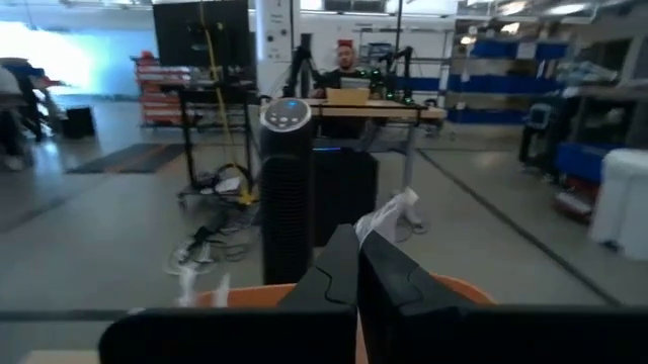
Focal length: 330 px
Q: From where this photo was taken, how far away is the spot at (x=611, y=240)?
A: 86.2 inches
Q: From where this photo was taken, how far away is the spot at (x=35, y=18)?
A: 176.4 inches
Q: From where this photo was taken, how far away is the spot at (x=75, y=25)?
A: 178.5 inches
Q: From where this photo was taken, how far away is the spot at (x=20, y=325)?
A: 59.8 inches
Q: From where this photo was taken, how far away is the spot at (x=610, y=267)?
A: 78.1 inches
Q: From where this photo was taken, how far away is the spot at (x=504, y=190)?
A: 125.7 inches
